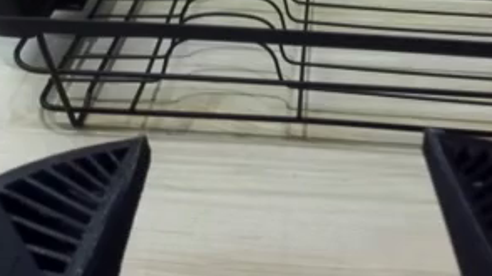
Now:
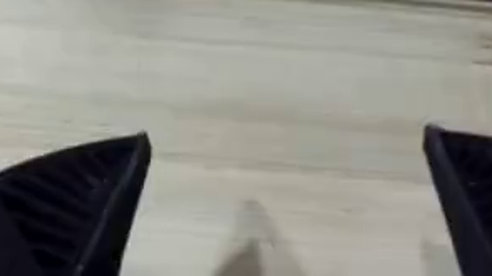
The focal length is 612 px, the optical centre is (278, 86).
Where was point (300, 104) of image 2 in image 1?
[302, 257]
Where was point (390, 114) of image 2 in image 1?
[415, 267]
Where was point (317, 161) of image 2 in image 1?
out of view
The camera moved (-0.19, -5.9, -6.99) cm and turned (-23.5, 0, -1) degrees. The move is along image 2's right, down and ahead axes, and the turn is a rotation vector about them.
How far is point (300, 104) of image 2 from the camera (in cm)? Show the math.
Match in image 1: (302, 257)
Lens distortion: small
Corrected for the turn = (302, 257) rotated by (23.5, 0, 1) degrees = (301, 2)
Shift in y = 2 − 104 = -102 px
Pixels from centre = 2 − 86 = -84 px
Depth = (focal length × move down − pixels from centre × move ahead) ÷ shift = (612 × (-5.9) − (-84) × (-6.99)) ÷ (-102) = (-3610.8 − 587.16) ÷ (-102) = -4197.96 ÷ (-102) = 41.2 cm
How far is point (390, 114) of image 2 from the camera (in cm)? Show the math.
Match in image 1: (415, 267)
Lens distortion: small
Corrected for the turn = (415, 267) rotated by (23.5, 0, 1) degrees = (409, 13)
Shift in y = 13 − 114 = -101 px
Pixels from centre = 13 − 86 = -73 px
Depth = (focal length × move down − pixels from centre × move ahead) ÷ shift = (612 × (-5.9) − (-73) × (-6.99)) ÷ (-101) = (-3610.8 − 510.27) ÷ (-101) = -4121.07 ÷ (-101) = 40.8 cm
